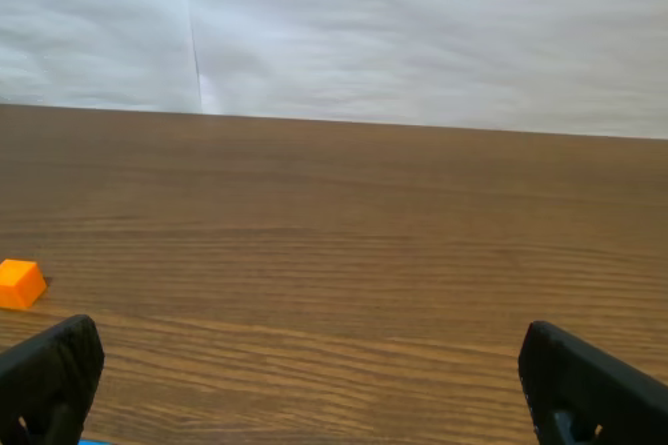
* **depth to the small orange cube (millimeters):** 319
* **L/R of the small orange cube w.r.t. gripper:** left
